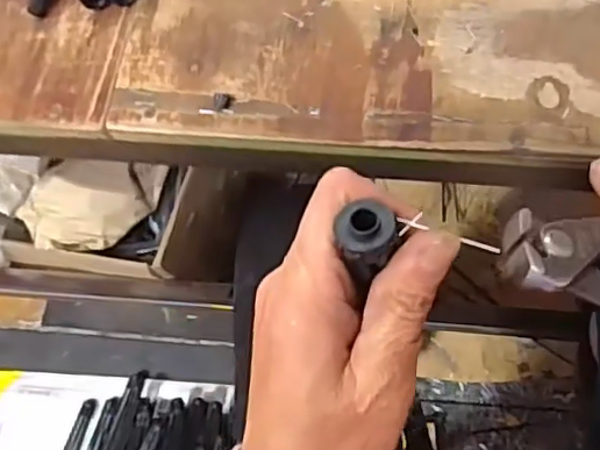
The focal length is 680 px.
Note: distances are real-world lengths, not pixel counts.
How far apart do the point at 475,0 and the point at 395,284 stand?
28.9 cm

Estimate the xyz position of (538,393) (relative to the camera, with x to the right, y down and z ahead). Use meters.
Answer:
(0.379, 0.267, 1.011)

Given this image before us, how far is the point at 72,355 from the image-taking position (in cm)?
121.2

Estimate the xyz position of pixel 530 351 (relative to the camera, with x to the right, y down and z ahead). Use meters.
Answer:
(0.369, 0.203, 1.023)

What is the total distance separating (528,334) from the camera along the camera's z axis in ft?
3.332

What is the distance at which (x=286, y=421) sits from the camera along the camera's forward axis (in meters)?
0.230

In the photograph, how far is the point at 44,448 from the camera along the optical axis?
3.792 ft

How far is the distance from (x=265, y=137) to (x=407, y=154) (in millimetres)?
89

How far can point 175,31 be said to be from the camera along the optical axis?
47.5cm

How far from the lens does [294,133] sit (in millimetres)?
435

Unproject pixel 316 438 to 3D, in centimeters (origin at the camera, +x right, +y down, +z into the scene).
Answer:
(0.7, 7.1, 22.6)

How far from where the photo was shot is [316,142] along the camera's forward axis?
431 mm

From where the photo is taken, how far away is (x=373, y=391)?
22.3cm

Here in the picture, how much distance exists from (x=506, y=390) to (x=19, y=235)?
0.749 metres

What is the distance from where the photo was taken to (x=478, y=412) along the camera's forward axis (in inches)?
40.62
